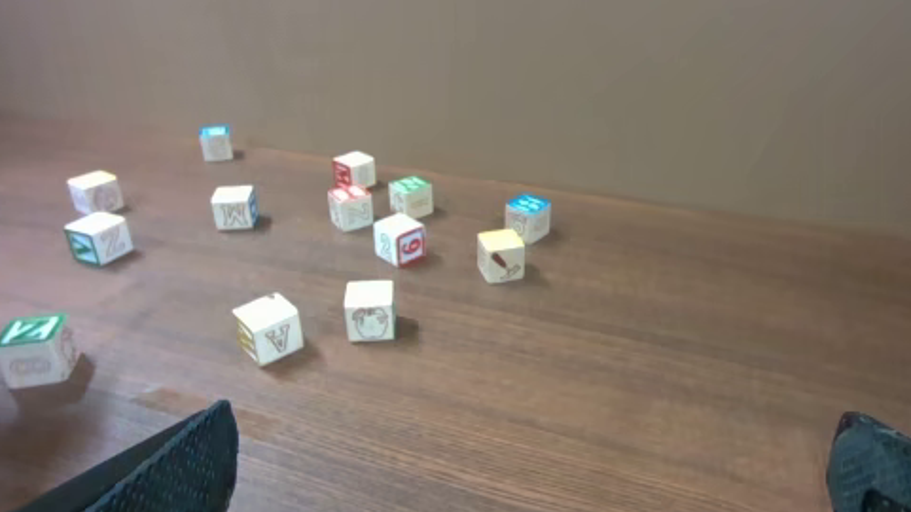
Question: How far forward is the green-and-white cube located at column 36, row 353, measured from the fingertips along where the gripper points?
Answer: 0.213 metres

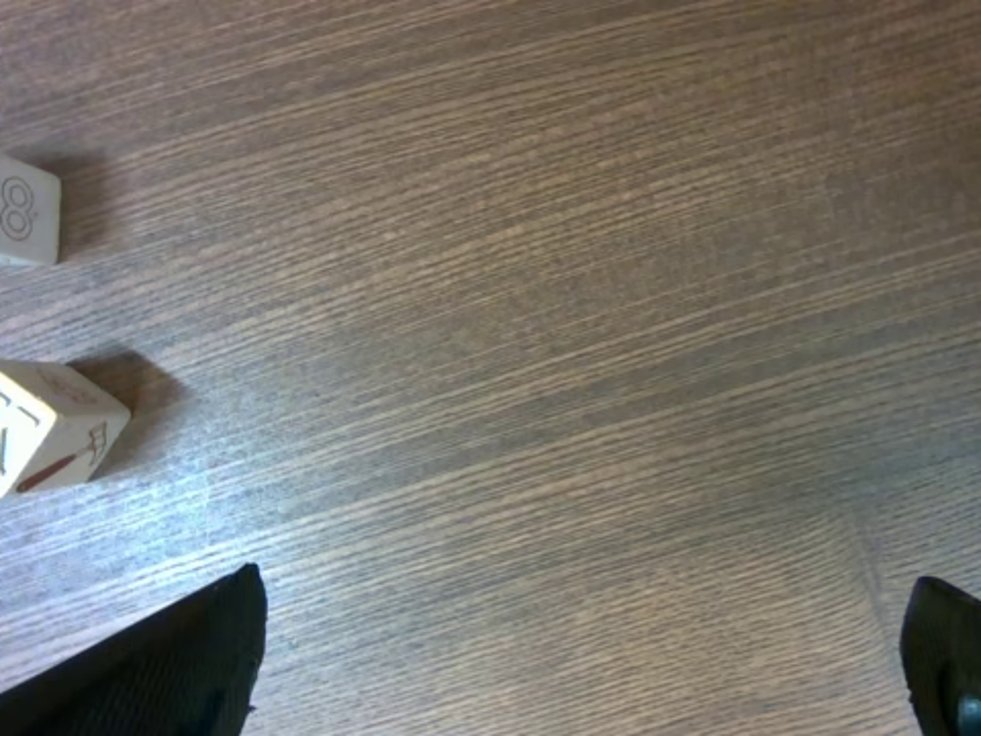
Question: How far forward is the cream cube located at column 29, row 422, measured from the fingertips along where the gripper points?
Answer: 0.088 metres

